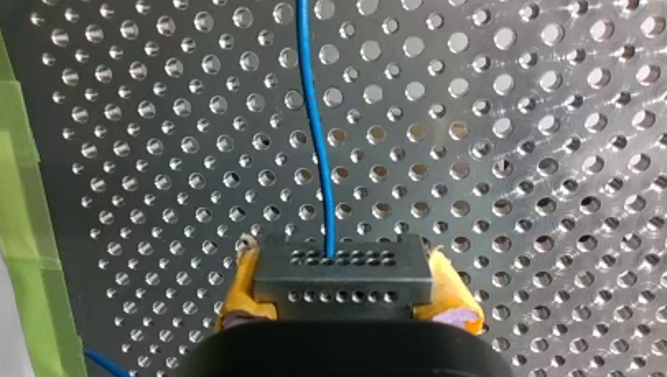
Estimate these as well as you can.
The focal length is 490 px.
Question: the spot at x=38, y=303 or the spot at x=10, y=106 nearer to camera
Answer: The spot at x=10, y=106 is closest.

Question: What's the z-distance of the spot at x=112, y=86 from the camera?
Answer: It's 26.3 centimeters away.

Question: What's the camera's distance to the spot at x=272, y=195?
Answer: Somewhere near 26.7 centimeters.

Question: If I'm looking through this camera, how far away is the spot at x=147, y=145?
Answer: I'd estimate 27.1 centimeters.

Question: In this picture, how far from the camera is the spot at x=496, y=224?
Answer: I'd say 25.1 centimeters.

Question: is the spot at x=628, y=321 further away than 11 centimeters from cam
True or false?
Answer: true

